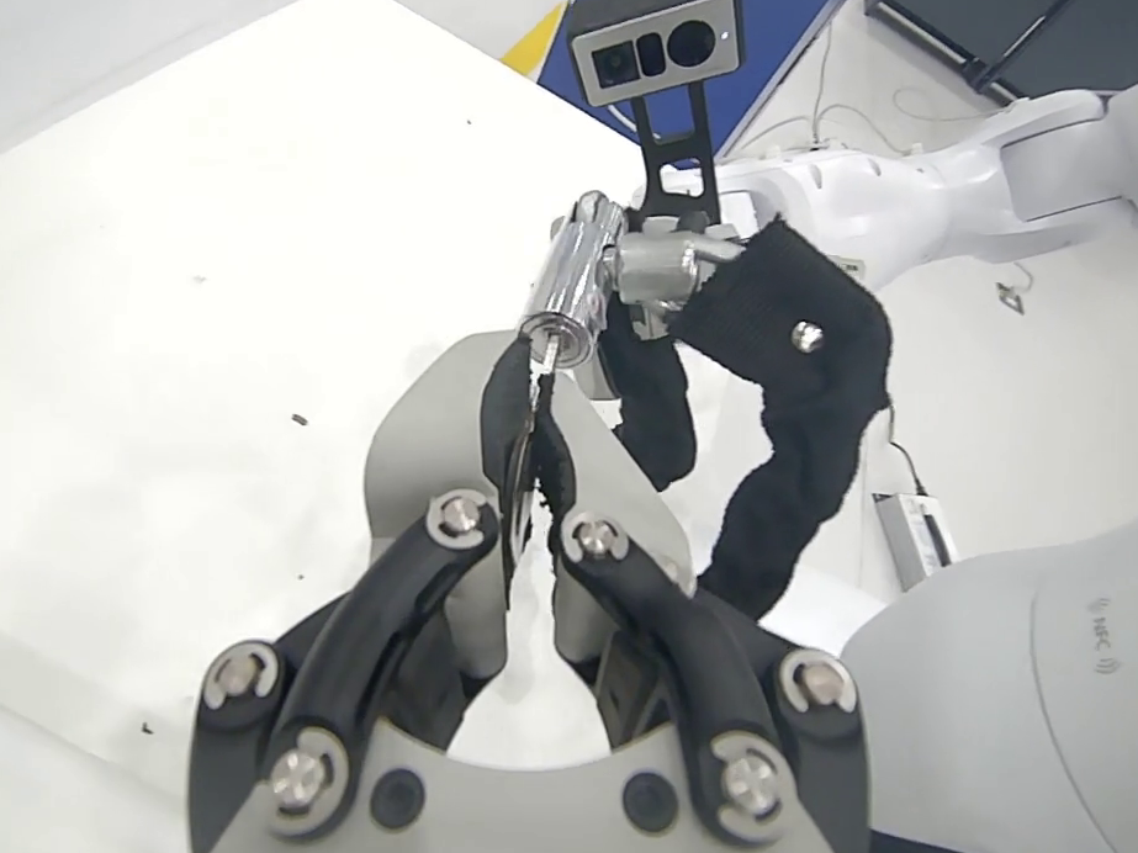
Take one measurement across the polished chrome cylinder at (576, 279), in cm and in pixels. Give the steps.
True span ≈ 1.7 cm
Edge pixels: (544, 268), (609, 291)
Span in pixels = sqrt((609 - 544)^2 + (291 - 268)^2) = 69 px
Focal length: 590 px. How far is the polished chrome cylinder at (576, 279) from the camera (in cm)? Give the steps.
Depth = focal length * true span / span in pixels = 590 * 1.7 / 69 = 14.5 cm
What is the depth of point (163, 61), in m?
1.351
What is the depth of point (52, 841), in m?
0.221
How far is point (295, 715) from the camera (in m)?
0.063
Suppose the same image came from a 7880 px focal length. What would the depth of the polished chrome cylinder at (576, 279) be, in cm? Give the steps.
Depth = focal length * true span / span in pixels = 7880 * 1.7 / 69 = 194.1 cm
